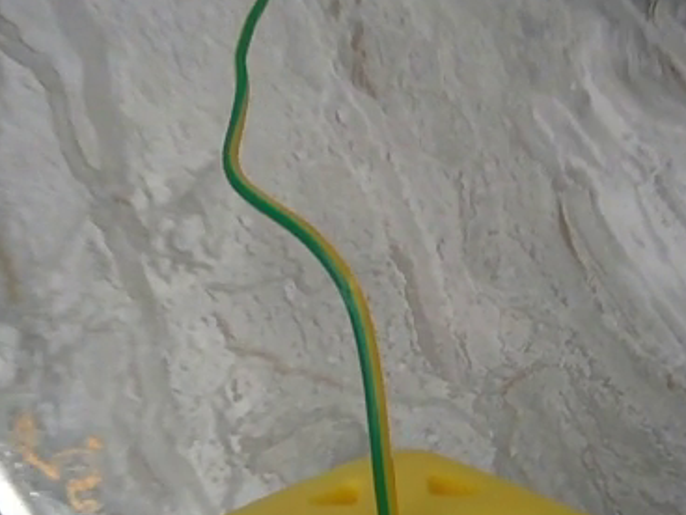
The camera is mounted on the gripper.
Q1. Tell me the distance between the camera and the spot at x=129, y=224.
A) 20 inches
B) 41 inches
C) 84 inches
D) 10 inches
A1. D)

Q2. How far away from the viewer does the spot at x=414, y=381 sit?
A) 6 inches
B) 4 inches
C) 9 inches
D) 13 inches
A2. C)

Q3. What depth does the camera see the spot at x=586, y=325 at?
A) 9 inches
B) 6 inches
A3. A)

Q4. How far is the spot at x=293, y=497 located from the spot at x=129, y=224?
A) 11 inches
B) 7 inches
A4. B)

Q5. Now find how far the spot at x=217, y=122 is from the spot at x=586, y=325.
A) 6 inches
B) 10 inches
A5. A)

